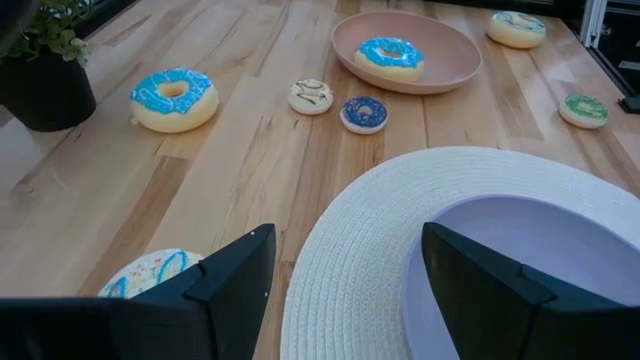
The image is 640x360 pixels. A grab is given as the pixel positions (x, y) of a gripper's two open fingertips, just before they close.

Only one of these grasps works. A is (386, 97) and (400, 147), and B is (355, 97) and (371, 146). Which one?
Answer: B

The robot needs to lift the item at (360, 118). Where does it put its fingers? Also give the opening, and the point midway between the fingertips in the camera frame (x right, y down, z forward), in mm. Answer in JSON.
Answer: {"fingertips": [[328, 123], [397, 120]], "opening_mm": 75, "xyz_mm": [43, -65, 339]}

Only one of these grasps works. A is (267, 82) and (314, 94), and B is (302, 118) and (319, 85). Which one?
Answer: B

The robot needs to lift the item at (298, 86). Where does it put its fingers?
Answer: [[278, 99], [340, 103]]

